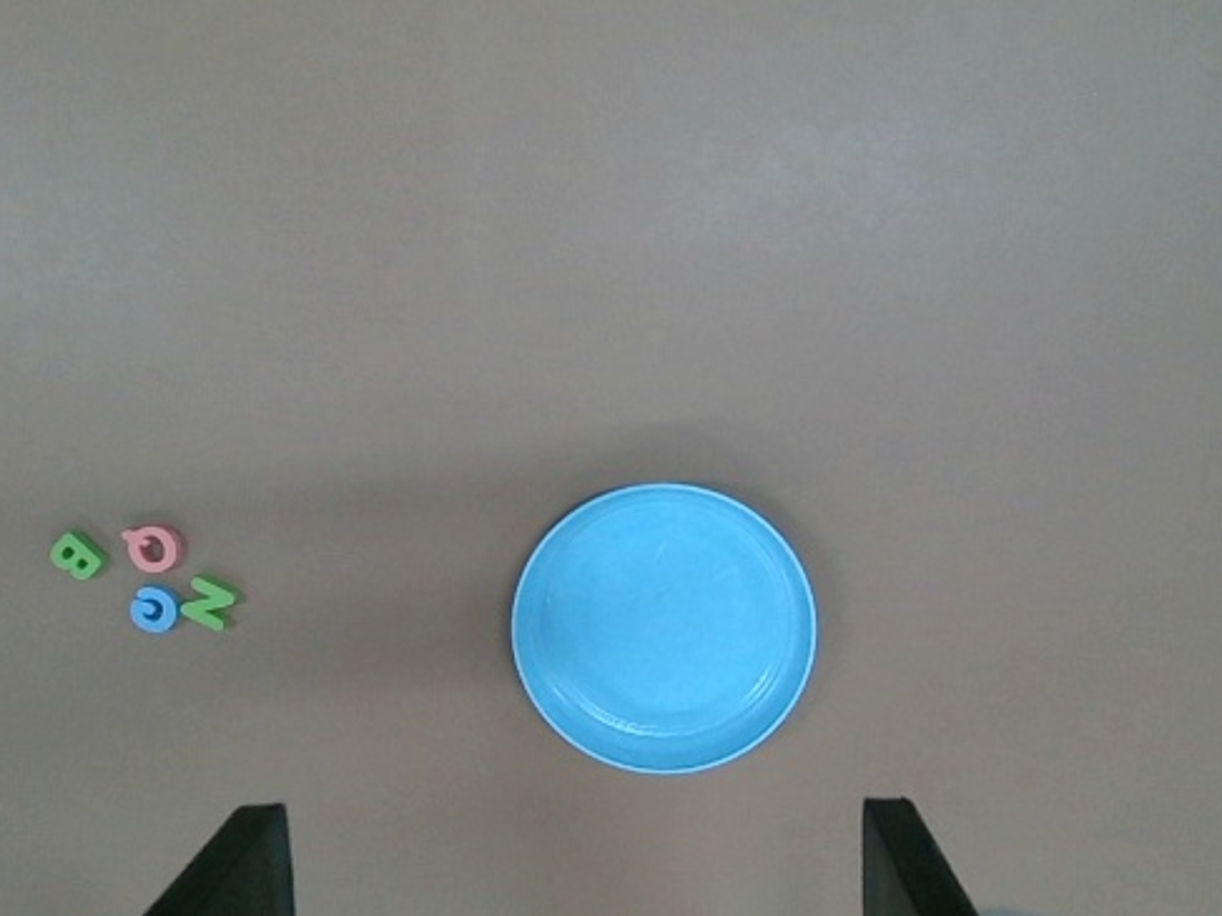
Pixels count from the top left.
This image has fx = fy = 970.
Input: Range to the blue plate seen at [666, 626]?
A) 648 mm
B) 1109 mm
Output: A)
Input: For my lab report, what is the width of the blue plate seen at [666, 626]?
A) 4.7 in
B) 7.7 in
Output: B)
